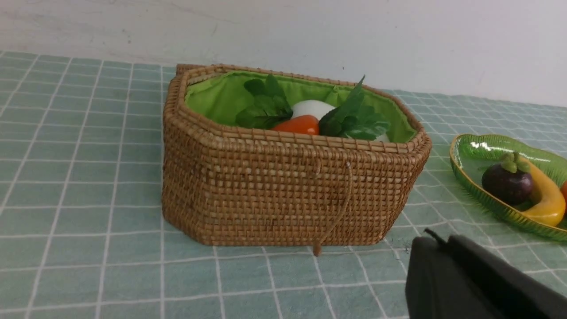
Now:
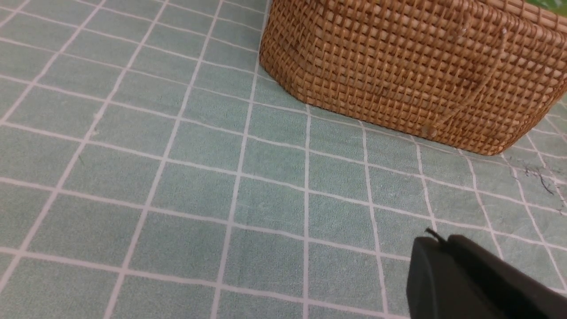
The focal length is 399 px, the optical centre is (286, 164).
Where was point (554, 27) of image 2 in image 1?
[384, 150]
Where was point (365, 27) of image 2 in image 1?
[243, 184]
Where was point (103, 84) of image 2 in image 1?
[20, 292]
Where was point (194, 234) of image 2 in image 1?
out of view
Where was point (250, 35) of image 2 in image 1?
[151, 191]
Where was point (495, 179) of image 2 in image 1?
[384, 263]
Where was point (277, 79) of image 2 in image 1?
[182, 230]
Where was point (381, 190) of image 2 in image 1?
[291, 312]
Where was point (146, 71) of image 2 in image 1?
[59, 263]
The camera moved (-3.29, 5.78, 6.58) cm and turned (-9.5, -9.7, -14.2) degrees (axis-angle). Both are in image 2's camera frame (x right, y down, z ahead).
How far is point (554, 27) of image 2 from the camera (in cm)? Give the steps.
Match in image 1: (384, 150)
Lens distortion: small
Without the rotation = (384, 150) rotated by (9.5, 9.7, 14.2) degrees = (470, 116)
Parallax in y = 116 − 27 = 89 px
Pixels from centre = 116 − 164 = -48 px
Depth = (focal length × move down − pixels from centre × move ahead) ÷ parallax = (399 × 5.78 − (-48) × 6.58) ÷ 89 = (2306.22 − (-315.84)) ÷ 89 = 2622.06 ÷ 89 = 29.5 cm
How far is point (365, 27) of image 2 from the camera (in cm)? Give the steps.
Match in image 1: (243, 184)
Lens distortion: small
Without the rotation = (243, 184) rotated by (9.5, 9.7, 14.2) degrees = (315, 115)
Parallax in y = 115 − 27 = 88 px
Pixels from centre = 115 − 164 = -49 px
Depth = (focal length × move down − pixels from centre × move ahead) ÷ parallax = (399 × 5.78 − (-49) × 6.58) ÷ 88 = (2306.22 − (-322.42)) ÷ 88 = 2628.64 ÷ 88 = 29.9 cm
